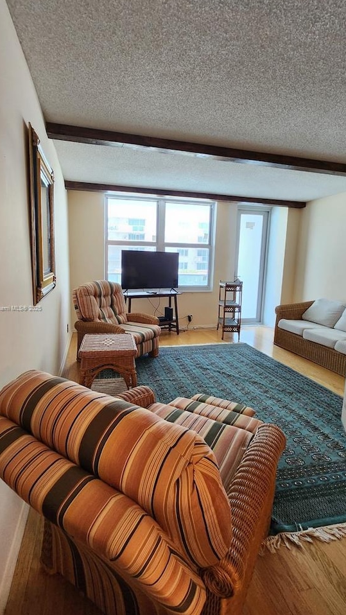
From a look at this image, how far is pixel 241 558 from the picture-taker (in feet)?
2.40

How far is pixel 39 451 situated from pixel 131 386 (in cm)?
191

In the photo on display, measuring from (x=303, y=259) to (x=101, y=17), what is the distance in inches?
188

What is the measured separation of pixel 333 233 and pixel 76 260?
13.3 feet

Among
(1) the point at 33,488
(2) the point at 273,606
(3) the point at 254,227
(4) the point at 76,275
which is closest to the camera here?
(1) the point at 33,488

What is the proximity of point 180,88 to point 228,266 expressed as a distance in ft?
12.4

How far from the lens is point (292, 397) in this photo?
276cm

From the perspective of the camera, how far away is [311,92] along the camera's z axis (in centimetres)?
194

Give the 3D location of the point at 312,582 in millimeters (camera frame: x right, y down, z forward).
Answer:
(569, 1123, 1211)

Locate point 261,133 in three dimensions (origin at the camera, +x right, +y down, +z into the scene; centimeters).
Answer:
(77, -153, 261)

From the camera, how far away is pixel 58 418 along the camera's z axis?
722mm

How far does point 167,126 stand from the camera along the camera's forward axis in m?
2.49

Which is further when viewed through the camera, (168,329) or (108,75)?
(168,329)

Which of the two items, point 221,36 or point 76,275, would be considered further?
point 76,275

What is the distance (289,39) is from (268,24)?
0.16 meters

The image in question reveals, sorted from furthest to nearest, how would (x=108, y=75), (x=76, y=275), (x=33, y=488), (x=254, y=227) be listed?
1. (x=254, y=227)
2. (x=76, y=275)
3. (x=108, y=75)
4. (x=33, y=488)

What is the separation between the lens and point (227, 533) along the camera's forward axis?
63 cm

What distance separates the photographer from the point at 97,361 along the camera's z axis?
2.53m

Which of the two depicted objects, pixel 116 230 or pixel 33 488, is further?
pixel 116 230

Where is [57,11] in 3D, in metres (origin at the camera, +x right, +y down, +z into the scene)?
(-0.52, -1.32, 1.29)

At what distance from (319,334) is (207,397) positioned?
249 centimetres

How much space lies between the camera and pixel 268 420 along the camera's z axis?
2330 mm

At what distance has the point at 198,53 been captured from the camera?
1572 millimetres
